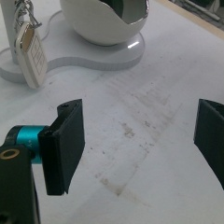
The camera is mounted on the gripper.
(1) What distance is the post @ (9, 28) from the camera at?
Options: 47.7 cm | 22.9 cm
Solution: 22.9 cm
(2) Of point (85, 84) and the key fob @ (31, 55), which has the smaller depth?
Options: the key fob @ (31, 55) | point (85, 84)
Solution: the key fob @ (31, 55)
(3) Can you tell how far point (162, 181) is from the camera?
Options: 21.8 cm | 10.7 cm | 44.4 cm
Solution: 21.8 cm
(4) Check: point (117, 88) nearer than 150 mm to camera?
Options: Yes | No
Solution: No
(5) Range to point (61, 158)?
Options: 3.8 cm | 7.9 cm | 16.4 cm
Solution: 7.9 cm
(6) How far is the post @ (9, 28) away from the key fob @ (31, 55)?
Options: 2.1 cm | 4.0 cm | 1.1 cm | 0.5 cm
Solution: 4.0 cm
